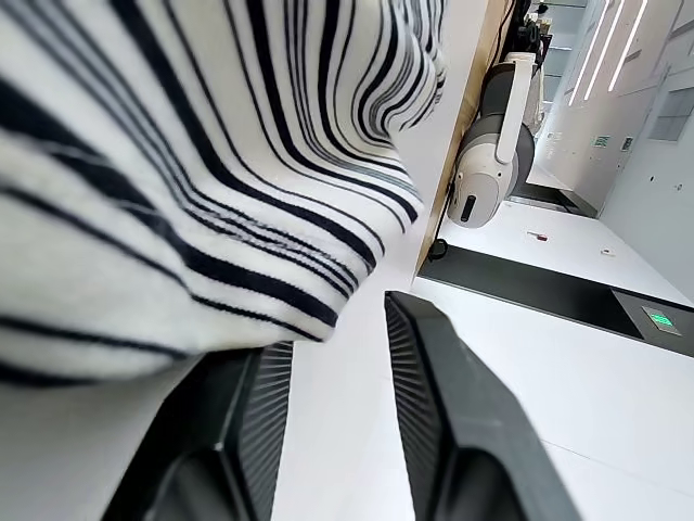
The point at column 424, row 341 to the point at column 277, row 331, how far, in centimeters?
around 3.0 cm
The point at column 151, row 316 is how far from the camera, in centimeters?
around 6.4 cm
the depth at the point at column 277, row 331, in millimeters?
around 68 mm
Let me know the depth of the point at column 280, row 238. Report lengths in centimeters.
around 7.2 cm
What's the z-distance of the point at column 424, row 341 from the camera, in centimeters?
around 6.4 cm
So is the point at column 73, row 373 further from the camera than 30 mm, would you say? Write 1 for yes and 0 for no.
1
